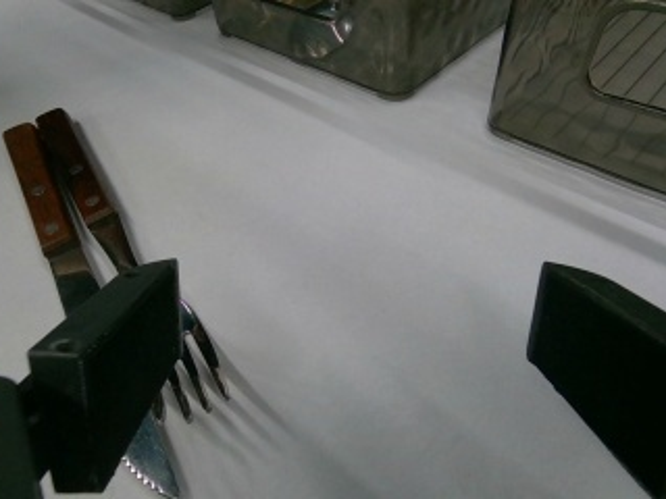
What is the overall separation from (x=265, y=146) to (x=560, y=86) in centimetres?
12.2

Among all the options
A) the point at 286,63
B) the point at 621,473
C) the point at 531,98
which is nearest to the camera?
the point at 621,473

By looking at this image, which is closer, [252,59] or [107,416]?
[107,416]

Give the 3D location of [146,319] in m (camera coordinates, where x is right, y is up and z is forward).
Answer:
(-0.032, -0.012, 0.077)

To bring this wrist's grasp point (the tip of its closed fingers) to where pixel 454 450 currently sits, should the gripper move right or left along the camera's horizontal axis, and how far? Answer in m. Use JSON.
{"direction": "right", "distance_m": 0.029}

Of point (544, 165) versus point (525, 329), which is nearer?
point (525, 329)

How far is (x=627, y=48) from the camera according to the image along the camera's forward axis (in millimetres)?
233

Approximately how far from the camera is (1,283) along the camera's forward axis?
0.550ft

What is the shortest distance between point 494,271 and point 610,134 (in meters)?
0.07

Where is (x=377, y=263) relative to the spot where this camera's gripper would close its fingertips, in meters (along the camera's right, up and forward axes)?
(0.013, 0.002, 0.047)

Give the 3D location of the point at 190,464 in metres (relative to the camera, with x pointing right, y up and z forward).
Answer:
(-0.039, -0.059, 0.121)

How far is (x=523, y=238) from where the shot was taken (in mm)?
163

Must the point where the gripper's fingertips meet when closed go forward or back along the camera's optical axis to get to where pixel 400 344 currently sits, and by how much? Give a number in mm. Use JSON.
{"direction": "forward", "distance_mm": 27}

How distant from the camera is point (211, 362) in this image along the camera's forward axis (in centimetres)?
13.8

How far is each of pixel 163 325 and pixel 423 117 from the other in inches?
6.58

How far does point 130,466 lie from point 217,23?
263mm

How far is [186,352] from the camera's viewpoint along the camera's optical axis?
141 millimetres

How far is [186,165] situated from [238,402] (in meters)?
0.12

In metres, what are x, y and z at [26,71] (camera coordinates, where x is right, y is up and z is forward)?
(-0.201, 0.117, 0.284)

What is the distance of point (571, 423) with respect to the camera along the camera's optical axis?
0.12 m

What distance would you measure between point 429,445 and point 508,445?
0.066 feet

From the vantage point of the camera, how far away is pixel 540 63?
0.17 meters

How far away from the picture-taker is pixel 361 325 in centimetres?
14.5

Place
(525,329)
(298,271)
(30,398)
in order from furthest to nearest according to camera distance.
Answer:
1. (298,271)
2. (525,329)
3. (30,398)

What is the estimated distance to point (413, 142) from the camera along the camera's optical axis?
7.94 inches

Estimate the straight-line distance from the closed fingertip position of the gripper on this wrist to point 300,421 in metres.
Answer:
0.04
